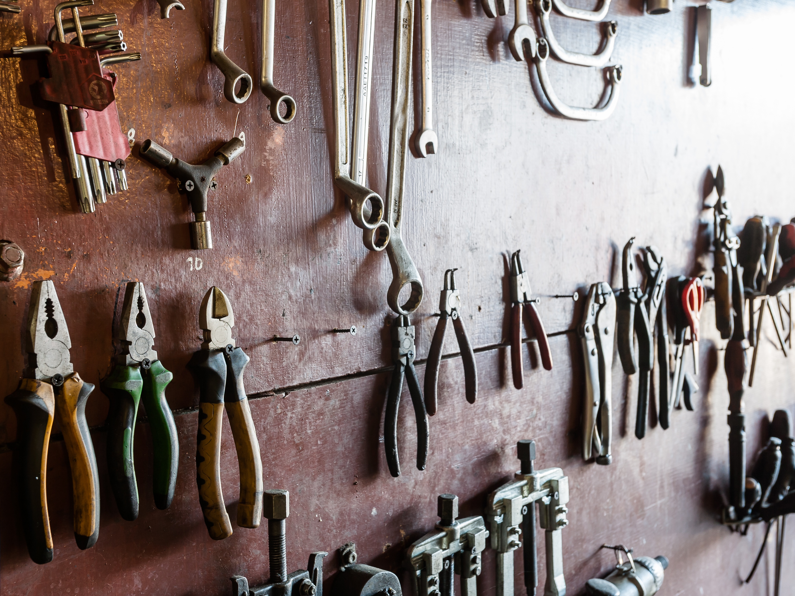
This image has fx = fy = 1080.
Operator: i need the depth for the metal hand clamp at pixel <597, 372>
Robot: 1.150 m
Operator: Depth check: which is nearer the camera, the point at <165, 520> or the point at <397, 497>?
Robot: the point at <165, 520>
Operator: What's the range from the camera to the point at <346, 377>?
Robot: 0.927 m
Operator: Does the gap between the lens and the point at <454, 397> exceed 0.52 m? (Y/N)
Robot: Y
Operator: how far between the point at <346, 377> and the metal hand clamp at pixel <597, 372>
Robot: 0.350 m
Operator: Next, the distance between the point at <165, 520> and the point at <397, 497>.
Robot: 0.240 m
